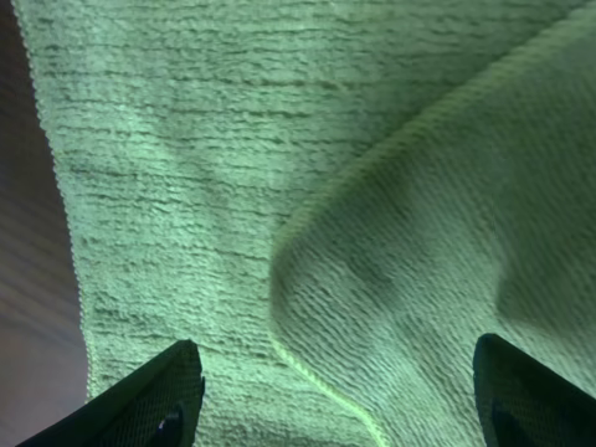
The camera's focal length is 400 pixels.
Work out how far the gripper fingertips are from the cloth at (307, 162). 2.1 in.
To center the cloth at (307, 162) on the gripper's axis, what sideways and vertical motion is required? Left by 0.2 in, up by 1.6 in.
